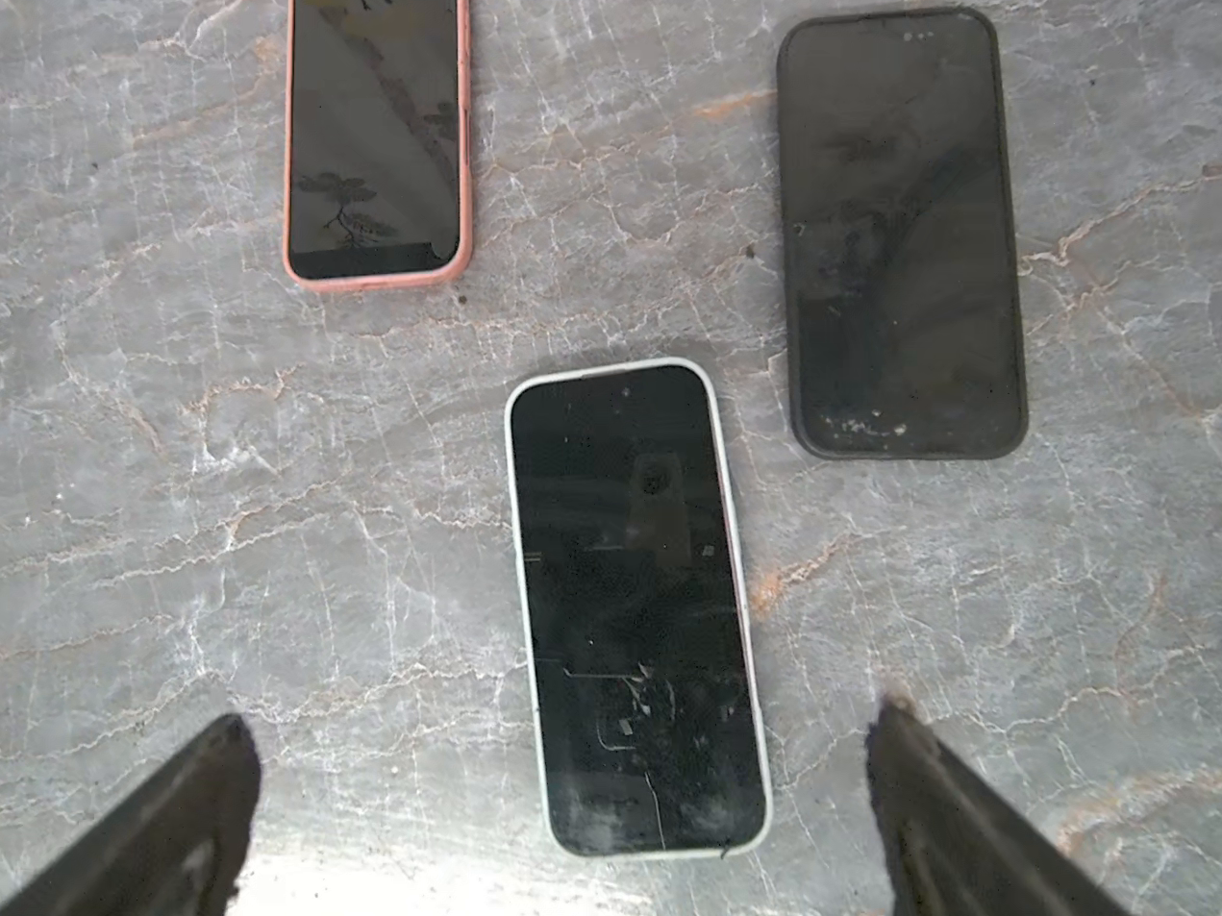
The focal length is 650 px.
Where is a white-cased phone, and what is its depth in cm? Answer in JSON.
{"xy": [640, 608], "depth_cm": 22.0}
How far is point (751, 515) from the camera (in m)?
0.229
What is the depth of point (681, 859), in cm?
21.7
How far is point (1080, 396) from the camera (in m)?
0.220
